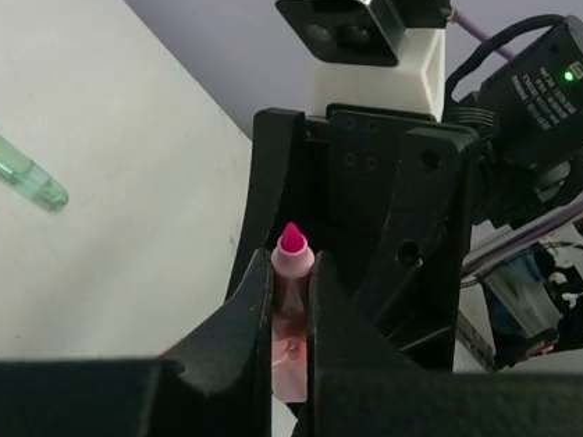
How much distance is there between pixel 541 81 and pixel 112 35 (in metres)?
0.529

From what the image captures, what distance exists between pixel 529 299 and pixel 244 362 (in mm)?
1501

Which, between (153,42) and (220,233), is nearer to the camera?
(220,233)

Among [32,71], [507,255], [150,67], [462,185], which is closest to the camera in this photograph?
[462,185]

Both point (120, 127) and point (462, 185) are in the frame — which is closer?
point (462, 185)

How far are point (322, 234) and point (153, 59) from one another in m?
0.514

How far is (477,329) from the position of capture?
1100 mm

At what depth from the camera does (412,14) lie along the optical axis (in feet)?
0.627

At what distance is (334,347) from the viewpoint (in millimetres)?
85

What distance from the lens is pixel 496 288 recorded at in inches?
54.65

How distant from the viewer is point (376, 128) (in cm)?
20.5

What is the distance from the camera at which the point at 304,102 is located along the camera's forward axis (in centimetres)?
77.0

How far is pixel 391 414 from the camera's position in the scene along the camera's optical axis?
3.4cm

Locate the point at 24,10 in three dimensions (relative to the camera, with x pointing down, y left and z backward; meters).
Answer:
(-0.201, 0.258, -0.529)

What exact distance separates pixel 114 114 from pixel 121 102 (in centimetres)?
2.6

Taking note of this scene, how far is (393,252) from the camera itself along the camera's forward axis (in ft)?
0.619

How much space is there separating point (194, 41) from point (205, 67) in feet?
0.126

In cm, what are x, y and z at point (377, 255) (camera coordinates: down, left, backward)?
(1.3, -3.0, -19.0)

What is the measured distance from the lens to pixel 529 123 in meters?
0.238

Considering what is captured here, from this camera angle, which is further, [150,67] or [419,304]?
[150,67]

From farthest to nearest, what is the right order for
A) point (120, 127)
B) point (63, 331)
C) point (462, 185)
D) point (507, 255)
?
point (507, 255)
point (120, 127)
point (63, 331)
point (462, 185)

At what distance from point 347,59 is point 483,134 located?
81mm

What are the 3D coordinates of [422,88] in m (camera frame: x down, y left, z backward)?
(-0.050, -0.050, -0.203)
